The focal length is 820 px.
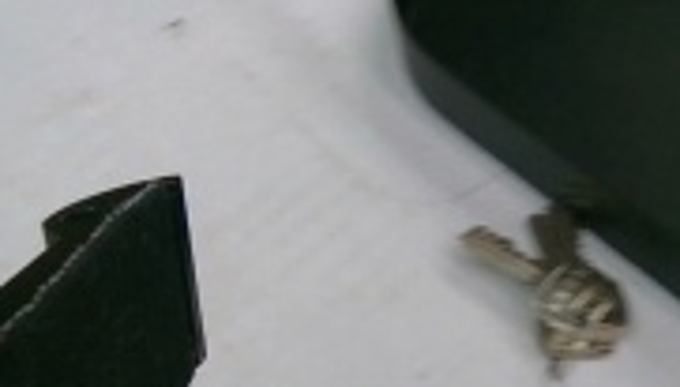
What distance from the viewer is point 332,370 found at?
0.250 m

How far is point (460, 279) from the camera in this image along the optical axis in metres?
0.261

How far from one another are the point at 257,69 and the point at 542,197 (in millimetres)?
135

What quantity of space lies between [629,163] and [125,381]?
236 millimetres

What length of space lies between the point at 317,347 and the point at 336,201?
5.7cm

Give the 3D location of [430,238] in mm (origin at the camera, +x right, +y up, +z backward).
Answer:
(31, -15, -274)

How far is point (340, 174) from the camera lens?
0.300 meters

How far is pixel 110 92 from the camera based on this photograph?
352 mm

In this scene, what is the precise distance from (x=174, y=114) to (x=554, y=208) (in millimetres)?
156

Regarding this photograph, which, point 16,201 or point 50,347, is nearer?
point 50,347

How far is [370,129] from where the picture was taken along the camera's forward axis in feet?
1.023

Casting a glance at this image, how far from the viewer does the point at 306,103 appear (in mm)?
327

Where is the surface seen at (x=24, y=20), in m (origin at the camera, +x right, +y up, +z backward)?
(-0.139, 0.078, -0.398)

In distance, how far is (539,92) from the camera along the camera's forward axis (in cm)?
30.7

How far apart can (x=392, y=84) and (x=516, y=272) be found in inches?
4.23

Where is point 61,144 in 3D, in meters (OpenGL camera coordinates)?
(-0.103, 0.019, -0.337)

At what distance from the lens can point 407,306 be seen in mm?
259

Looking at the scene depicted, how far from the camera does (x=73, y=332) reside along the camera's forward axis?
68 millimetres

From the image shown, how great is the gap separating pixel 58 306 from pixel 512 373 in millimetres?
191
